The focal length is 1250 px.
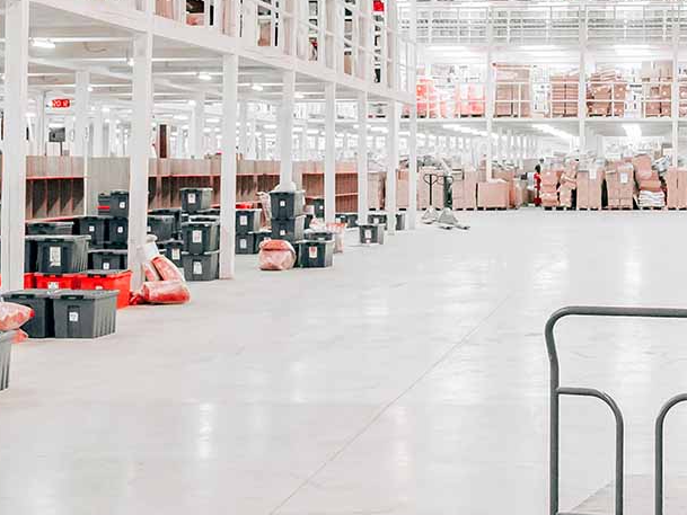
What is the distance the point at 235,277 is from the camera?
1728cm

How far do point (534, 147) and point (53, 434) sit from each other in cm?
6171

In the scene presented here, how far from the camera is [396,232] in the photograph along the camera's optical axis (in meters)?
29.1

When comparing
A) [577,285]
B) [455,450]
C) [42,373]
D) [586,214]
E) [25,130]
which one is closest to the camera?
[455,450]

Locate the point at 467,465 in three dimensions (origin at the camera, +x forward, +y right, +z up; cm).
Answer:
(629, 62, -104)

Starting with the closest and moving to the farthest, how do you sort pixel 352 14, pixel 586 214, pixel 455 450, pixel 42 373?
1. pixel 455 450
2. pixel 42 373
3. pixel 352 14
4. pixel 586 214

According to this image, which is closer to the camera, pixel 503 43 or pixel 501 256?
pixel 501 256

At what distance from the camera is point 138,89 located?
14028 mm

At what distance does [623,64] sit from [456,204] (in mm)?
8947

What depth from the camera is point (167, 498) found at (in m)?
5.58

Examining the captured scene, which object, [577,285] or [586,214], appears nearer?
[577,285]

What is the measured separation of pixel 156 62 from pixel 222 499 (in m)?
14.2

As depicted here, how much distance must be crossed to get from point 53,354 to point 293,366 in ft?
6.83

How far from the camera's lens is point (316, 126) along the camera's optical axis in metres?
46.1

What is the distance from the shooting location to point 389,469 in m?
6.20

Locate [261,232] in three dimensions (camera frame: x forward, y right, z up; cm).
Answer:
(2094, -138, 42)

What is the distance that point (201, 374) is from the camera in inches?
356

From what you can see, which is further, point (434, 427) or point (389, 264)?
point (389, 264)

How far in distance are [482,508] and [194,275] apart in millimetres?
11677

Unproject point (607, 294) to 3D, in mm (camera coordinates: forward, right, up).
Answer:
(14918, 3130, -438)

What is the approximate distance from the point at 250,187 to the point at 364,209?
4.30 meters

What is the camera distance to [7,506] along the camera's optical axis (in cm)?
542

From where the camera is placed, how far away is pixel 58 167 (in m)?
19.4
